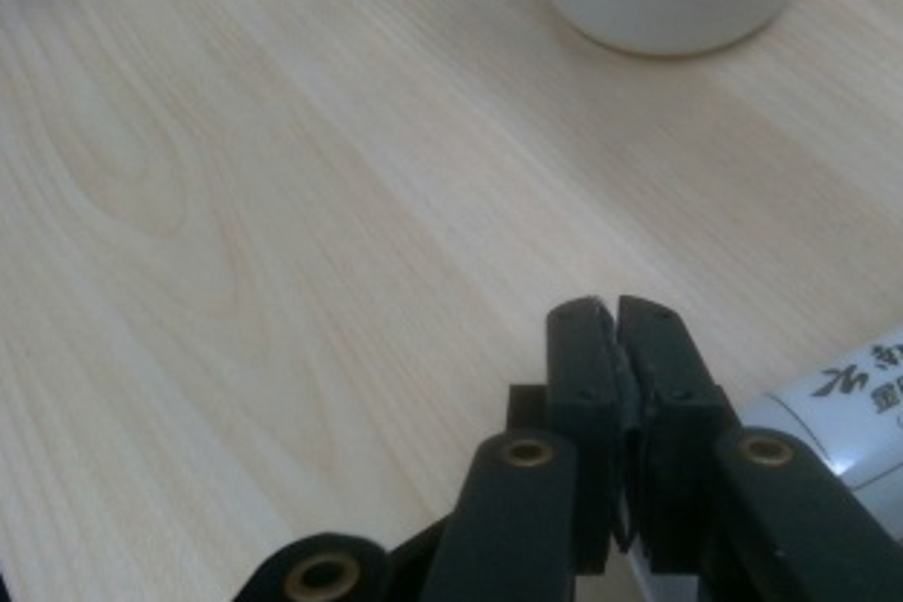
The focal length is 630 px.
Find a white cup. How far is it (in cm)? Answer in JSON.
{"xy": [655, 7], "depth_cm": 14.7}
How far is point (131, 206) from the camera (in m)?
0.162
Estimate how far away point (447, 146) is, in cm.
16.0
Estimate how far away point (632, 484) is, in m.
0.080
